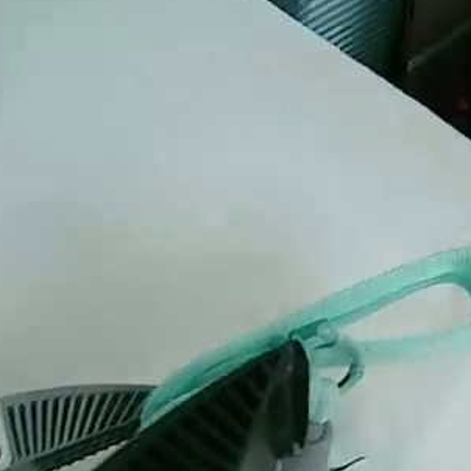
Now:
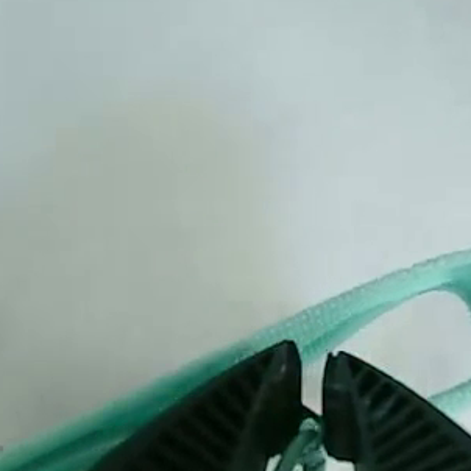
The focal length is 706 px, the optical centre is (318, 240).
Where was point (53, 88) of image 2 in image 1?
[170, 209]
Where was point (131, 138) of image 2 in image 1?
[230, 243]
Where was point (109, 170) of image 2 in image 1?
[214, 268]
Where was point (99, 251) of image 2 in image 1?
[208, 330]
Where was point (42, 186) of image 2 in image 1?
[163, 282]
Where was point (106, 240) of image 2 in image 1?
[214, 321]
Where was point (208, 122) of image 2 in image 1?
[289, 229]
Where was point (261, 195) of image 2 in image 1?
[334, 283]
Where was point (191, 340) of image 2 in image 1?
hidden
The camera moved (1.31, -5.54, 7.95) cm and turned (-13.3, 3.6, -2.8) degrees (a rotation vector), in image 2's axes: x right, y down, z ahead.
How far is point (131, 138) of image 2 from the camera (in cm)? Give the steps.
Match in image 1: (230, 243)
Lens distortion: small
Corrected for the turn = (230, 243) rotated by (13.3, -3.6, 2.8) degrees = (185, 70)
Parallax in y = 70 - 138 = -68 px
Pixels from centre = 70 - 240 = -170 px
Depth = (focal length * move down - pixels from centre * move ahead) / parallax = (706 * (-5.54) - (-170) * 7.95) / (-68) = (-3911.24 - (-1351.5)) / (-68) = -2559.74 / (-68) = 37.6 cm
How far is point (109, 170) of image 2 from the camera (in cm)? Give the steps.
Match in image 1: (214, 268)
Lens distortion: small
Corrected for the turn = (214, 268) rotated by (13.3, -3.6, 2.8) degrees = (168, 95)
Parallax in y = 95 - 170 = -75 px
Pixels from centre = 95 - 240 = -145 px
Depth = (focal length * move down - pixels from centre * move ahead) / parallax = (706 * (-5.54) - (-145) * 7.95) / (-75) = (-3911.24 - (-1152.75)) / (-75) = -2758.49 / (-75) = 36.8 cm
